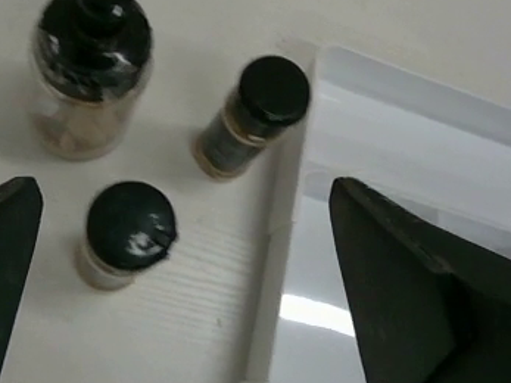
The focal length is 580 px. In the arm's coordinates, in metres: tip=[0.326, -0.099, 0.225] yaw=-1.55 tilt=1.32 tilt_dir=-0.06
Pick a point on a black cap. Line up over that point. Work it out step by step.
Black cap: pixel (273, 83)
Going straight down, the gripper lands at: (115, 270)
Gap right in the picture ≈ 0.076 m
Gap up in the picture ≈ 0.098 m
Picture right, in the arm's axes = (cos(yaw), sin(yaw)) = (cos(-1.55), sin(-1.55)) = (0.021, -1.000)
Picture up, in the arm's axes = (-sin(yaw), cos(yaw)) = (1.000, 0.021)
Move = gap right · picture right + gap up · picture up = 0.076 · (0.021, -1.000) + 0.098 · (1.000, 0.021) = (0.100, -0.074) m
Target = tip + move = (0.326, -0.099) + (0.100, -0.074) = (0.426, -0.173) m
Distance to move = √(0.100² + (-0.074)²) = 0.124 m
Lined up before the move (within 0.02 m)? 0.124 ≥ 0.02, so no
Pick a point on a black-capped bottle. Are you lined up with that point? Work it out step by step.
Black-capped bottle: pixel (92, 41)
Going straight down, the gripper lands at: (115, 270)
Gap right in the picture ≈ -0.020 m
Gap up in the picture ≈ 0.100 m
Picture right, in the arm's axes = (cos(yaw), sin(yaw)) = (cos(-1.55), sin(-1.55)) = (0.021, -1.000)
Picture up, in the arm's axes = (-sin(yaw), cos(yaw)) = (1.000, 0.021)
Move = gap right · picture right + gap up · picture up = -0.020 · (0.021, -1.000) + 0.100 · (1.000, 0.021) = (0.100, 0.022) m
Target = tip + move = (0.326, -0.099) + (0.100, 0.022) = (0.426, -0.077) m
Distance to move = √(0.100² + 0.022²) = 0.102 m
Lined up (within 0.02 m)? 0.102 ≥ 0.02, so no
